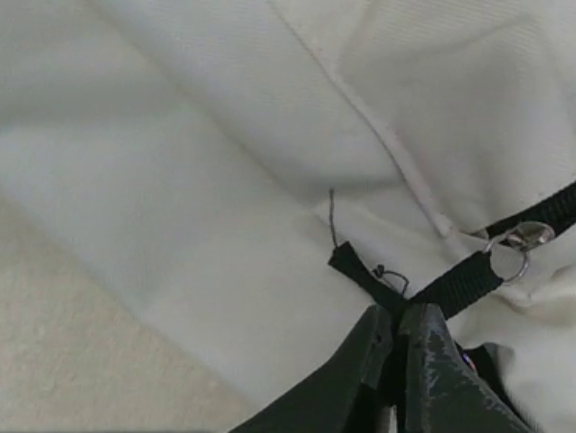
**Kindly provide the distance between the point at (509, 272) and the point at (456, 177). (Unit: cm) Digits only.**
3

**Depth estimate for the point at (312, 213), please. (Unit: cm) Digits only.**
20

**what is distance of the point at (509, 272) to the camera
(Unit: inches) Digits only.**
7

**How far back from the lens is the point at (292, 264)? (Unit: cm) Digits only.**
20

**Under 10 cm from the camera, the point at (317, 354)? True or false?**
False

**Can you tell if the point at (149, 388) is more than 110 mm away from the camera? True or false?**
True

